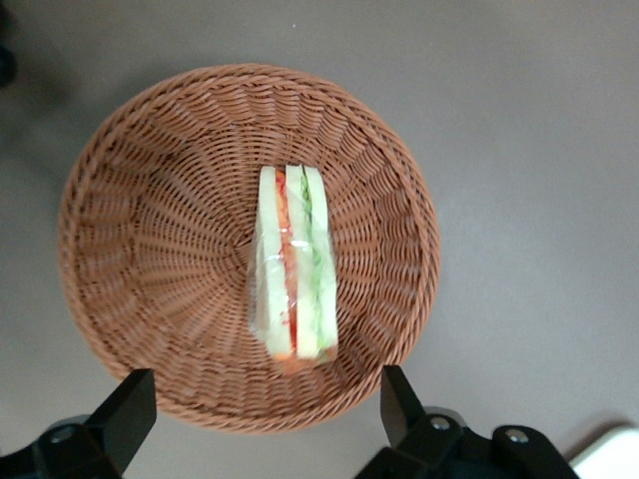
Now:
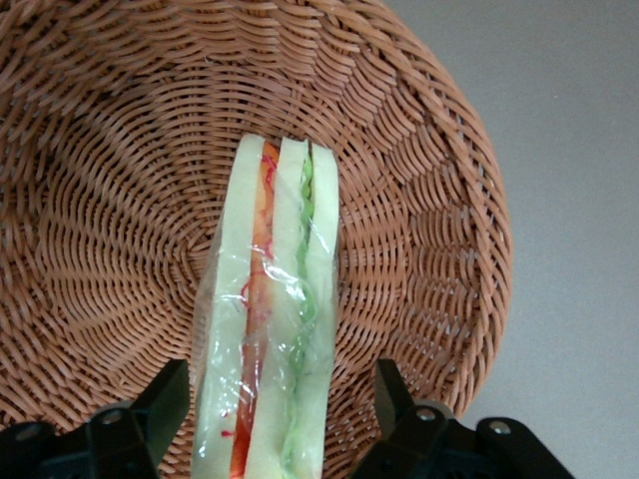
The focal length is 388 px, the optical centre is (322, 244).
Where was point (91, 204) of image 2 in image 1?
[168, 226]
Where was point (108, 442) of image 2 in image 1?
on the gripper
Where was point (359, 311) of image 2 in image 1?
[352, 270]
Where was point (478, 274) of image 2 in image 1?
[418, 229]
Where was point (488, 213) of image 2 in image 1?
[417, 191]
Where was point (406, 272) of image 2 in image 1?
[378, 240]
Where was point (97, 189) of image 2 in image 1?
[170, 216]
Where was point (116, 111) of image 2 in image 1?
[177, 165]
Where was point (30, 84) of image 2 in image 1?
[131, 157]
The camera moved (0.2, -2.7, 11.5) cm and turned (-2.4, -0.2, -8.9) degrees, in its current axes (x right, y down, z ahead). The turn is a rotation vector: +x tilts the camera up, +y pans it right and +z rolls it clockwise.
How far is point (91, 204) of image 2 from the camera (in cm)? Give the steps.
In image 1: (168, 226)
Lens distortion: small
Corrected for the turn = (168, 226) rotated by (2.4, 0.2, 8.9) degrees = (175, 186)
Disparity in x = 175 - 91 = 84 px
Pixels from centre = 175 - 322 = -147 px
Depth = (focal length × move right - pixels from centre × move ahead) / disparity = (388 × 0.2 - (-147) × 11.5) / 84 = (77.6 - (-1690.5)) / 84 = 1768.1 / 84 = 21.0 cm
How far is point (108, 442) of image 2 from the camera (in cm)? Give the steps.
In image 1: it moves with the camera, so can't triangulate
Depth ≈ 9.8 cm
